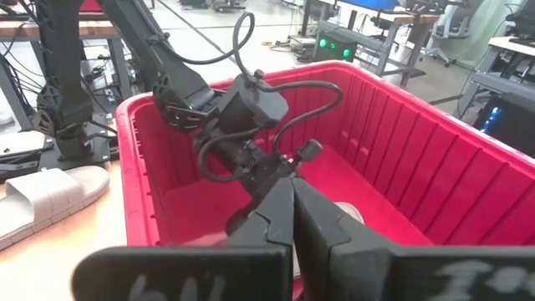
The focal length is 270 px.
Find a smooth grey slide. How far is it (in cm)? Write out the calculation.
Position in the image: (48, 193)
Opposite edges: (34, 173), (58, 221)
Apparent size = √((58 − 34)² + (221 − 173)²) = 54 px
Real size ≈ 9.5 cm
Distance from the camera = focal length × real size ÷ apparent size = 270 × 9.5 ÷ 54 = 47.5 cm
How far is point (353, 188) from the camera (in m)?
0.55
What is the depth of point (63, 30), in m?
0.41
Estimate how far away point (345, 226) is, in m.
0.07
